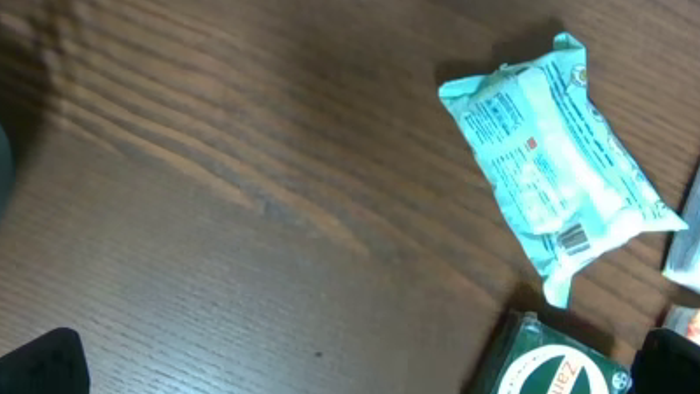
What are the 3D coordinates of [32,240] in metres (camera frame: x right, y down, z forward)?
(-0.157, 0.021, 0.283)

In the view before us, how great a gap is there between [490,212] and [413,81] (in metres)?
0.082

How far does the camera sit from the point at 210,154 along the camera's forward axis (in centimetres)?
29.4

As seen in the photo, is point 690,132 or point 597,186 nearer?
point 597,186

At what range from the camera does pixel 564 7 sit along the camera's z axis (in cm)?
31.7

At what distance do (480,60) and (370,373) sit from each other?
17.7 centimetres

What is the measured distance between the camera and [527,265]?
0.994 ft

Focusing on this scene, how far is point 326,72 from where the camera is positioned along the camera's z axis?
0.303m

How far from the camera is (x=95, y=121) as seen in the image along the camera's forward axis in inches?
11.43

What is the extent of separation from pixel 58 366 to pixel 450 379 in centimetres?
23.6

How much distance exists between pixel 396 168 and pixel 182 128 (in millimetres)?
113

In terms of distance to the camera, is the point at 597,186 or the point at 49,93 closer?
the point at 597,186

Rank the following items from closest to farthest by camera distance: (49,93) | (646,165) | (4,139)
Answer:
1. (4,139)
2. (49,93)
3. (646,165)

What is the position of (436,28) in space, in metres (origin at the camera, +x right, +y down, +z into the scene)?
(0.048, -0.093, 0.310)

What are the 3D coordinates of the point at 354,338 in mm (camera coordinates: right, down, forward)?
(2, 71, 293)

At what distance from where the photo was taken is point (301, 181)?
0.297m

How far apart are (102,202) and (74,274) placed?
1.47 inches

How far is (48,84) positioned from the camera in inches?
11.40

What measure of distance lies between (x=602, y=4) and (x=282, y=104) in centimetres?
19.3

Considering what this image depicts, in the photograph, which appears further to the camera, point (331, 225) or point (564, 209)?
point (331, 225)

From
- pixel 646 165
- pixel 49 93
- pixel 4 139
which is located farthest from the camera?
pixel 646 165

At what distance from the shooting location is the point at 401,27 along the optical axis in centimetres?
30.8

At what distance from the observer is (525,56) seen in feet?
1.026
